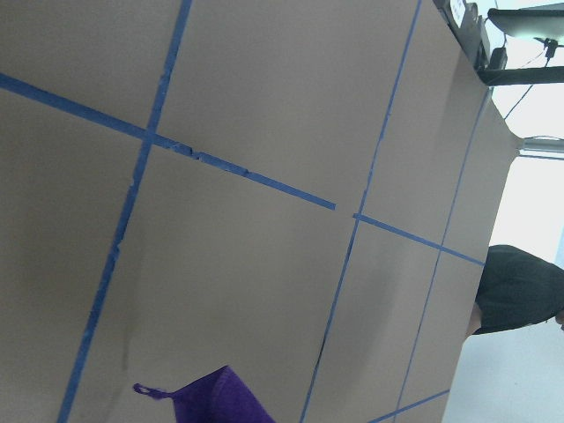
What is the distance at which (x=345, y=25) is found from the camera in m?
0.559

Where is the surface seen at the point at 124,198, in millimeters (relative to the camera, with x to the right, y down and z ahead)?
(-143, -14, 371)

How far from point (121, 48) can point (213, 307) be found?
285 mm

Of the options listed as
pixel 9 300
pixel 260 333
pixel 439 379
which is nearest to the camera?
pixel 9 300

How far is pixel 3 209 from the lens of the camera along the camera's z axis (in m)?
0.302

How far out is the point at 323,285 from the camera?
0.634 meters

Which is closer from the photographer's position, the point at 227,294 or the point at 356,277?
the point at 227,294

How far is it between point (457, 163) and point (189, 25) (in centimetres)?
76.2

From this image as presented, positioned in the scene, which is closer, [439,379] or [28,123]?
[28,123]

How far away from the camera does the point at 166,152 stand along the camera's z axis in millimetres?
393

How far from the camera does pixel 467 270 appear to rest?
1.172m

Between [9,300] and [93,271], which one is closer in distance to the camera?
[9,300]

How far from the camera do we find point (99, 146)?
0.345 m

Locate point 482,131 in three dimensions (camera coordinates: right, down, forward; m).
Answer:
(0.509, -0.209, 1.042)

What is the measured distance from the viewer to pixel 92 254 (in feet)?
1.173

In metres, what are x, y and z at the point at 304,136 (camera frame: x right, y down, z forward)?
(0.029, -0.102, 0.537)

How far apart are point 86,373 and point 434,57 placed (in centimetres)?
75.6

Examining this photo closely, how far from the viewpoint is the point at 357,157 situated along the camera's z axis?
64.1 cm

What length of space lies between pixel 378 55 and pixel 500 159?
0.768 meters

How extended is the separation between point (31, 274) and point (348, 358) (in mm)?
563

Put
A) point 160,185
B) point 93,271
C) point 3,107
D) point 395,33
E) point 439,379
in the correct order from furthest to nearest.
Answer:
point 439,379 > point 395,33 > point 160,185 > point 93,271 > point 3,107

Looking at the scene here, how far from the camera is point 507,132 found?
120.6 cm

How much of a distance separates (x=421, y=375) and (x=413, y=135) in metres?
0.634
